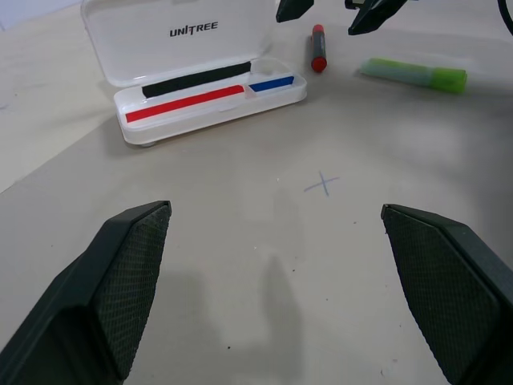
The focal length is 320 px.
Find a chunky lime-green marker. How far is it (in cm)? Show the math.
Location: (442, 79)
Edges: (361, 68), (466, 82)
Span in the image = sqrt((466 - 361)^2 + (82 - 68)^2) = 106 px
Real span: about 10.7 cm
Distance from the camera = focal length * real span / span in the image = 320 * 10.7 / 106 = 32.3 cm
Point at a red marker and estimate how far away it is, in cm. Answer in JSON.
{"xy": [319, 62], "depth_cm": 35.7}
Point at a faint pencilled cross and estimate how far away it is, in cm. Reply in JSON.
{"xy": [325, 182], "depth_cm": 23.8}
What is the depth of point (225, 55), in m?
0.32
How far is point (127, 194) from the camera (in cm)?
23.9
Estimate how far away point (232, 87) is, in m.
0.33
